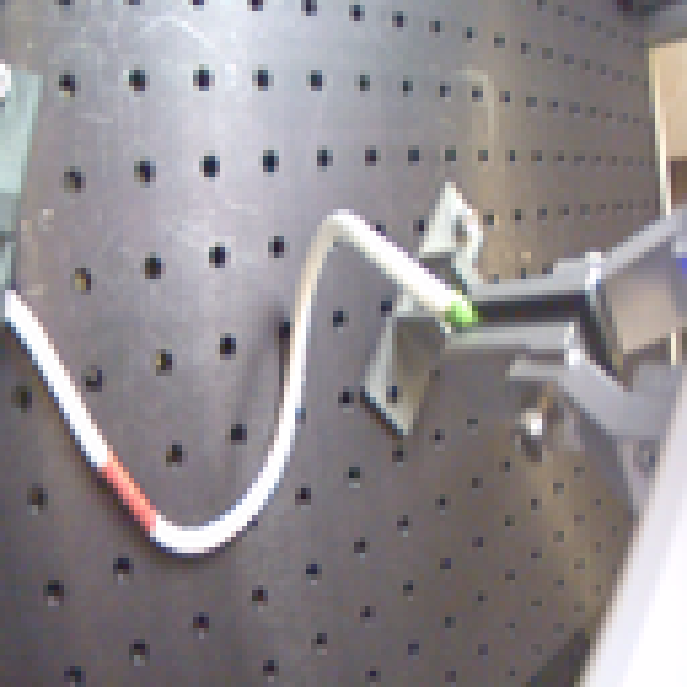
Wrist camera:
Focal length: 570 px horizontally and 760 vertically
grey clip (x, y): (415, 362)
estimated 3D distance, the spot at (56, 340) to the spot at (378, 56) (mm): 161
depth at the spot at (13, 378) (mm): 155
